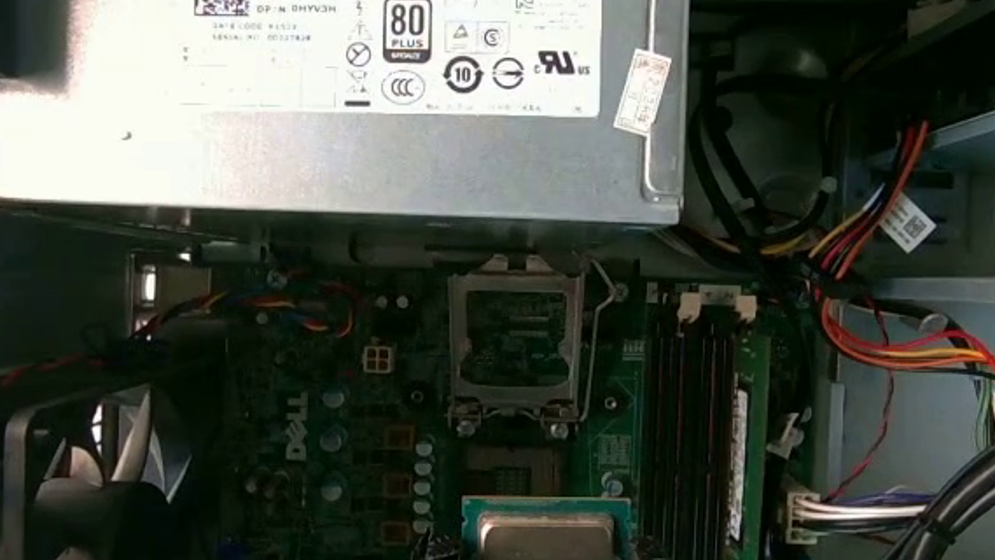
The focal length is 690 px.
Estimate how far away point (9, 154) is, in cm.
12.5
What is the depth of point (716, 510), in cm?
26.6
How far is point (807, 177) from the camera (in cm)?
28.1
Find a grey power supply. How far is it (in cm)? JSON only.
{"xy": [434, 41], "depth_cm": 12.7}
